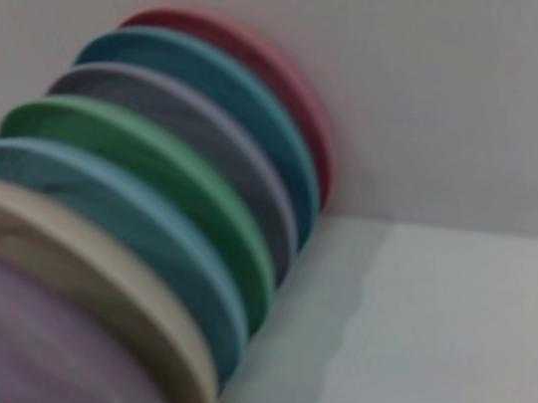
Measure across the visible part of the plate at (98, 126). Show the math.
Real span ≈ 14.5 cm
Edges: (40, 99), (273, 281)
Apparent span = √((273 − 40)² + (281 − 99)²) = 296 px
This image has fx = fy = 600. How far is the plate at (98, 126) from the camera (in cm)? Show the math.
Distance = focal length × real span ÷ apparent span = 600 × 14.5 ÷ 296 = 29.4 cm
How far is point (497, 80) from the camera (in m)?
0.337
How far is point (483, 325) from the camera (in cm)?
36.9
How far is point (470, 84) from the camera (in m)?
0.345
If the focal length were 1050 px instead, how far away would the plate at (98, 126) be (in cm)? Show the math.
Distance = focal length × real span ÷ apparent span = 1050 × 14.5 ÷ 296 = 51.4 cm
